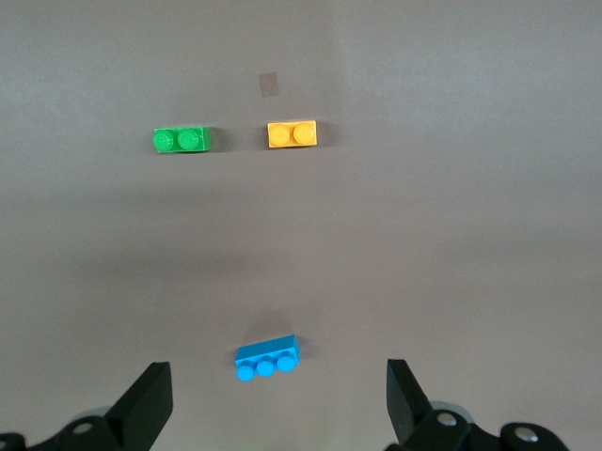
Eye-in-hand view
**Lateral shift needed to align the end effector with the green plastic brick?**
left: 14.4 centimeters

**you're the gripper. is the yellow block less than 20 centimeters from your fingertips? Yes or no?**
no

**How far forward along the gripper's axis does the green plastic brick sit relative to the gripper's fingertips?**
31.2 centimeters

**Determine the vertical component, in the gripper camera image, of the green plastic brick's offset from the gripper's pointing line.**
up: 15.1 centimeters

